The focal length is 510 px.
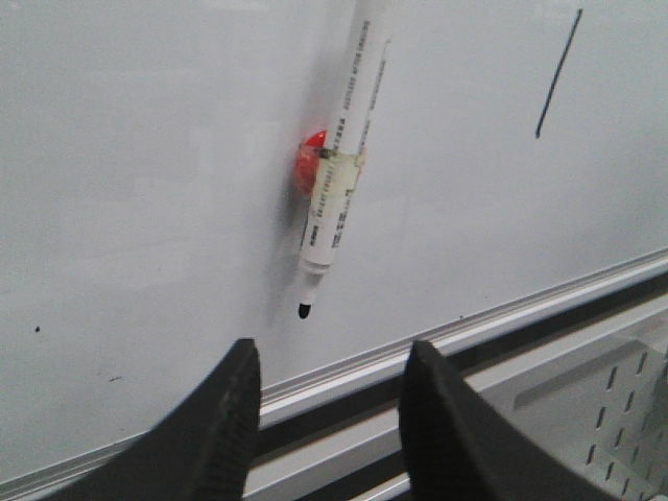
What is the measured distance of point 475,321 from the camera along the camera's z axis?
0.305 meters

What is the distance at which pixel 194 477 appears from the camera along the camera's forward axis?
0.212ft

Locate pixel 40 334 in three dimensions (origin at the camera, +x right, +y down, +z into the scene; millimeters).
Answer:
(-107, 38, 189)

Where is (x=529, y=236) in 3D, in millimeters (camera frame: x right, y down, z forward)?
(115, 4, 304)

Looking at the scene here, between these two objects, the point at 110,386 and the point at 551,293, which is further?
the point at 551,293

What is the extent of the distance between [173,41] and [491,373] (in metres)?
0.273

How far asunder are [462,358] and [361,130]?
0.597 ft

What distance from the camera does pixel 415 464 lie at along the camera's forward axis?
9.9 centimetres

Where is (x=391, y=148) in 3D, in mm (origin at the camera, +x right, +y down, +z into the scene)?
(26, -37, 235)

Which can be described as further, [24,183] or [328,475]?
[328,475]

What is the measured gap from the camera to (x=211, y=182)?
20.0 cm

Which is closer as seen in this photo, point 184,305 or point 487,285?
point 184,305

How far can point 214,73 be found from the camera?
0.187m

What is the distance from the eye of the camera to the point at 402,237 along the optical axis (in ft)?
0.842

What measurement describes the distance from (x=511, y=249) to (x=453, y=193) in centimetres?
6.4

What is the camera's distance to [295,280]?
0.235m

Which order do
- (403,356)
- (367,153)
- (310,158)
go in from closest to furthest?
(310,158), (367,153), (403,356)

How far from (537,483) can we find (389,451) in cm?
25.7

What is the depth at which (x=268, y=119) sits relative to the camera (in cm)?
20.2

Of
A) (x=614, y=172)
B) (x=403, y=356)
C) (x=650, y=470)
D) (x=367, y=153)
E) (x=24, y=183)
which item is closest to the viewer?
(x=24, y=183)

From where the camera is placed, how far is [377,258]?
0.832ft

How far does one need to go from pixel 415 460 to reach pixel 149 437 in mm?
51

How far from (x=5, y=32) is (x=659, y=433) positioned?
2.119 ft
